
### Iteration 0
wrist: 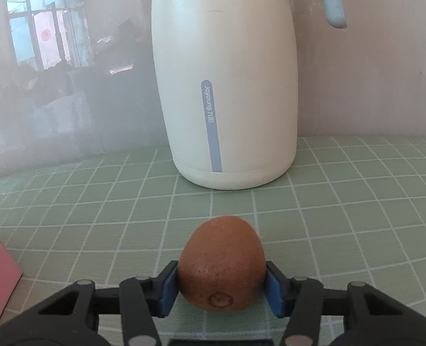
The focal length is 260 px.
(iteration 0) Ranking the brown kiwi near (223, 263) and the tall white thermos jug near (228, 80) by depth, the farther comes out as the tall white thermos jug.
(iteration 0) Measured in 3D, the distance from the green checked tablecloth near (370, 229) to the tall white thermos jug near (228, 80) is 154 millimetres.

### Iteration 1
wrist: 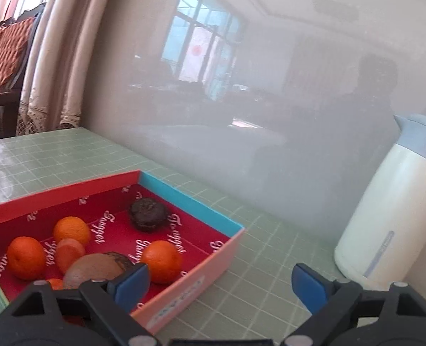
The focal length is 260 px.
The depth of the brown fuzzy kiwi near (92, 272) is 162 millimetres.
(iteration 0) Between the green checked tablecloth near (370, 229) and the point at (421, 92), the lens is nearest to the green checked tablecloth near (370, 229).
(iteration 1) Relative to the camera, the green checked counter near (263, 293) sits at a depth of 268 millimetres.
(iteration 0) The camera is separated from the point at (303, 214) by 198 millimetres.
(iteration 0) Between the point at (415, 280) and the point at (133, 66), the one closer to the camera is the point at (415, 280).
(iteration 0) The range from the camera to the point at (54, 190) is 279 millimetres.
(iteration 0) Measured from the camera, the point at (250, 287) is 106 millimetres away.
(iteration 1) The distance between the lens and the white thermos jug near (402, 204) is 279 millimetres.
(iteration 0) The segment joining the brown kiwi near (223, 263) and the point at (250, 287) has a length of 16 millimetres.
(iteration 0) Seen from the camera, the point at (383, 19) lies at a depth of 241 millimetres.
